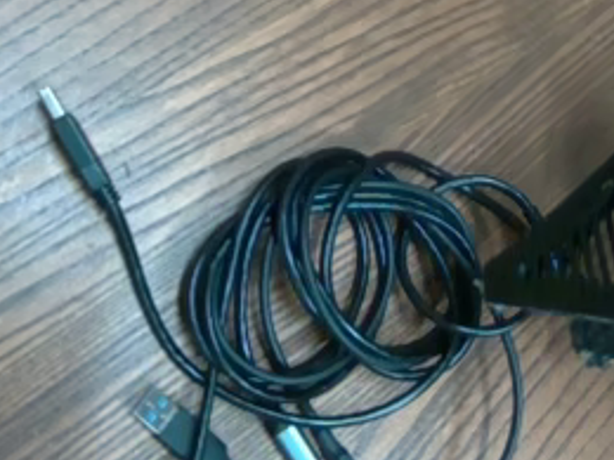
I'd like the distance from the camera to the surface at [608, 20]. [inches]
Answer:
It's 15.0 inches away.
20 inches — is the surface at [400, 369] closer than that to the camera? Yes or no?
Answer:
yes
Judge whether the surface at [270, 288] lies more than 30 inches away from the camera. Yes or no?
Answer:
no
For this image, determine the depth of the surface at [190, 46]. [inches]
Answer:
12.1 inches from the camera.
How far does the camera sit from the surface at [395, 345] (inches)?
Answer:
12.4 inches, roughly.
